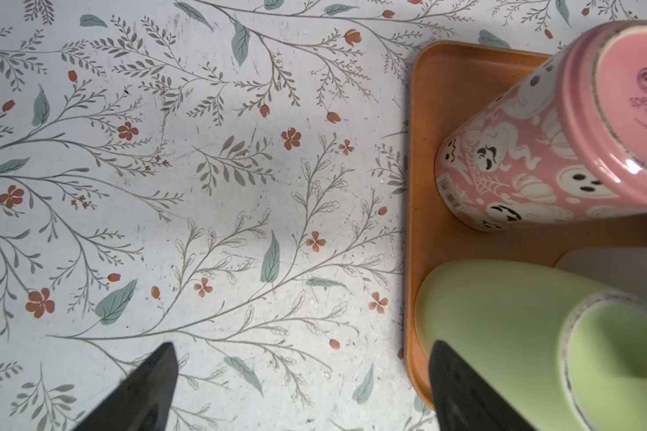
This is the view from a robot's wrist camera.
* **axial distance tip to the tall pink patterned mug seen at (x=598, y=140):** 0.057m
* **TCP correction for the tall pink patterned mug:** right: 0.127m / up: 0.050m
